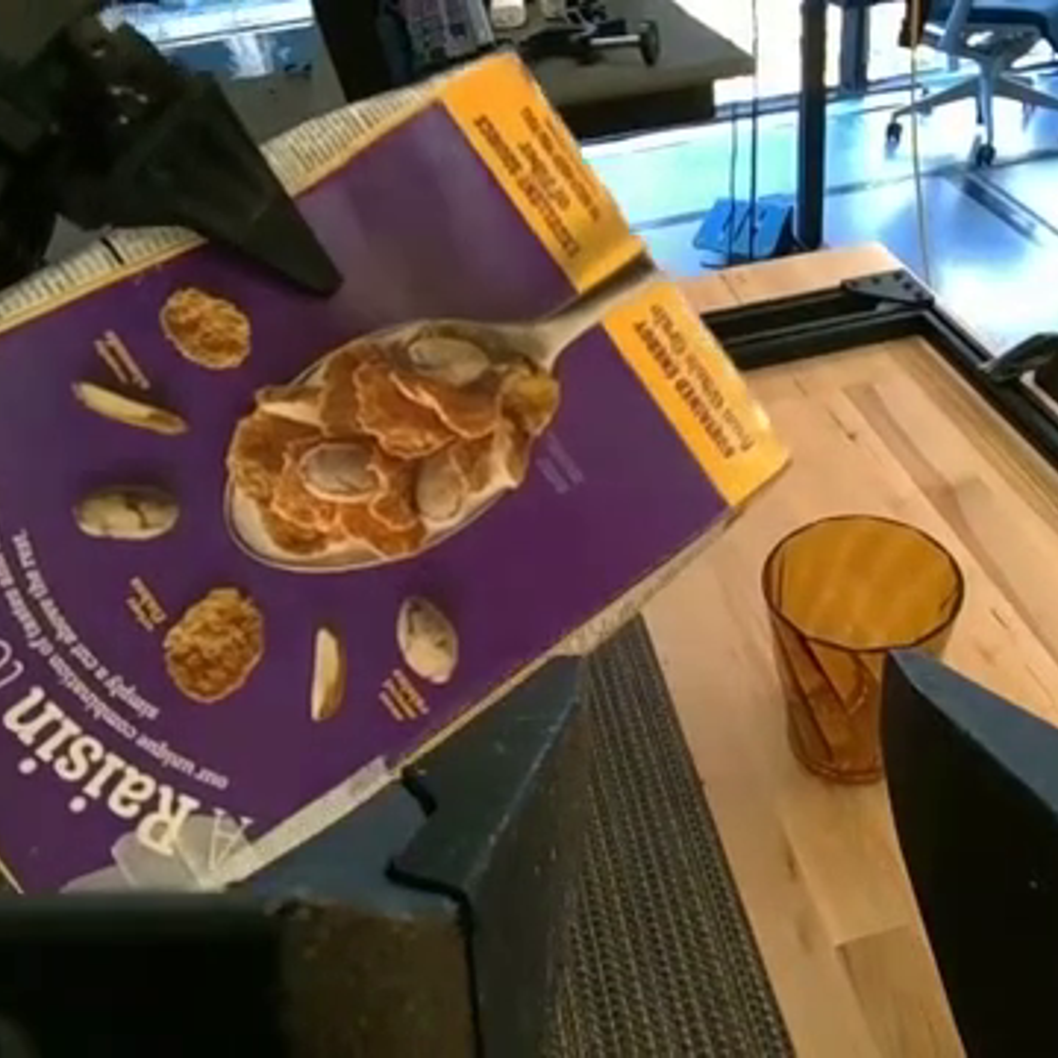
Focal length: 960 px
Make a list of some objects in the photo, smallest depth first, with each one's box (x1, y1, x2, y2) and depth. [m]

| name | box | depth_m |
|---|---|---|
| dark woven placemat | [550, 620, 791, 1055] | 0.424 |
| amber glass cup | [761, 514, 964, 782] | 0.480 |
| black desk | [314, 0, 752, 138] | 0.993 |

